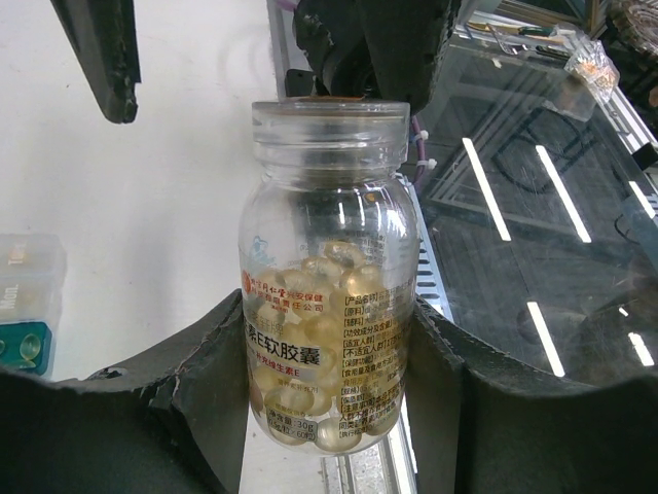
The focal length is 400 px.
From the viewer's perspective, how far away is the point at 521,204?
0.434 m

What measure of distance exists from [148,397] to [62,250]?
246mm

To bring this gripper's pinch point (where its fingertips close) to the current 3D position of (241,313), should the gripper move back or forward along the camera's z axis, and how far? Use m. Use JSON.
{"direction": "back", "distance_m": 0.032}

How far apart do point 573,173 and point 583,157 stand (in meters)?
0.047

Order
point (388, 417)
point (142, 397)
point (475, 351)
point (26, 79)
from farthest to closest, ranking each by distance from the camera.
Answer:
point (26, 79) > point (388, 417) > point (475, 351) > point (142, 397)

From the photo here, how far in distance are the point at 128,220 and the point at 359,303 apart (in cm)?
24.9

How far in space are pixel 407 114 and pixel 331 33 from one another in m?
0.207

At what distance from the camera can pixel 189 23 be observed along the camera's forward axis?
0.422 meters

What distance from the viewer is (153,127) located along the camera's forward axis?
340mm

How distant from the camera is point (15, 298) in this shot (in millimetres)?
225

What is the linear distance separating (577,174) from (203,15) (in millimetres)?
477

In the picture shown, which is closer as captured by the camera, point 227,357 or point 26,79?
point 227,357

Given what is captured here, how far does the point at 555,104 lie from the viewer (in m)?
0.568

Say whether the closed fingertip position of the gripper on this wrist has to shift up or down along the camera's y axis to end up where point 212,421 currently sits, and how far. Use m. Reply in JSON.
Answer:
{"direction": "down", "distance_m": 0.020}

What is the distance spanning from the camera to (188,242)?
29.7 centimetres

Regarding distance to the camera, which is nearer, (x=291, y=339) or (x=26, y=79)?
(x=291, y=339)

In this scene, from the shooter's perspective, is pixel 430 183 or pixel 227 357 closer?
pixel 227 357

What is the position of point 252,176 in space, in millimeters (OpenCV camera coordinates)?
(-66, -64, 344)

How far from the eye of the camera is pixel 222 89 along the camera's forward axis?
0.386 m

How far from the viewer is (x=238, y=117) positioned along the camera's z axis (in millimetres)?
373

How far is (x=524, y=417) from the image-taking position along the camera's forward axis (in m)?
0.051

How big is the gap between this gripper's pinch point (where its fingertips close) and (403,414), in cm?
16.9

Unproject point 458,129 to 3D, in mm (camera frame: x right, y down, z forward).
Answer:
(150, -142, 469)

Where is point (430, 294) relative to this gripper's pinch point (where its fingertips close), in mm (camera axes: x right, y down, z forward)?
(84, 19, 189)

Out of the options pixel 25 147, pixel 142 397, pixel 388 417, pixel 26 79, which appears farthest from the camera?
pixel 26 79

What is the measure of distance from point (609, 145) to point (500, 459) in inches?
25.05

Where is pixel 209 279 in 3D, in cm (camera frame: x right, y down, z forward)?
(-8.6, 2.0, 28.7)
